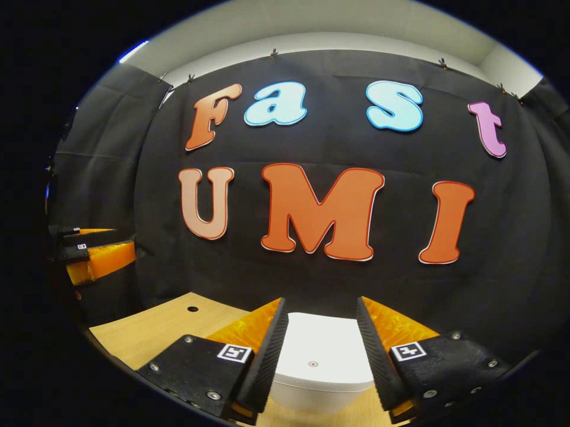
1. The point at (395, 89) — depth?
42.5 centimeters.
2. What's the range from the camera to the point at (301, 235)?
Somewhere near 52.9 centimeters.
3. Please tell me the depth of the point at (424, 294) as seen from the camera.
About 42.6 centimeters from the camera.
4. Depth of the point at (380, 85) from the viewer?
Roughly 44.1 centimeters.
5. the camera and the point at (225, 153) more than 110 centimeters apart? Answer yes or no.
No.
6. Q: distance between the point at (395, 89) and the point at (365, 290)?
That's roughly 76.3 centimeters.
